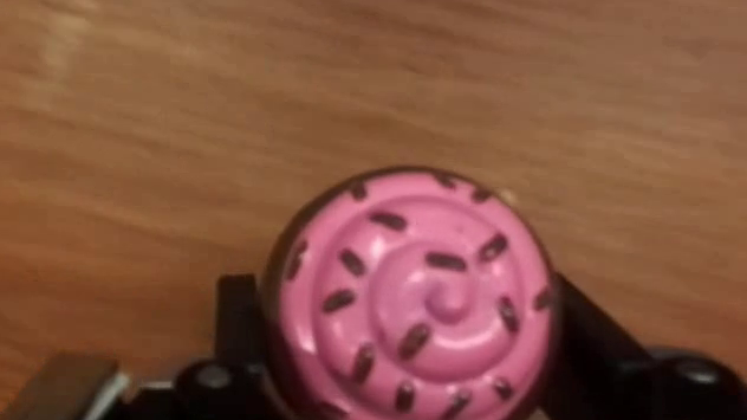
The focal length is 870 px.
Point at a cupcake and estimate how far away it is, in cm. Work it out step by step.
Location: (417, 305)
Endpoints: (265, 328), (558, 304)
Size in pixels = sqrt((558 - 265)**2 + (328 - 304)**2) = 294 px
True size ~ 4.6 cm
Distance from the camera = focal length * true size / size in pixels = 870 * 4.6 / 294 = 13.6 cm
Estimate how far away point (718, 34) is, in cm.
21.4
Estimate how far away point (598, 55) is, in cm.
21.3
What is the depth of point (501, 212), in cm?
13.7
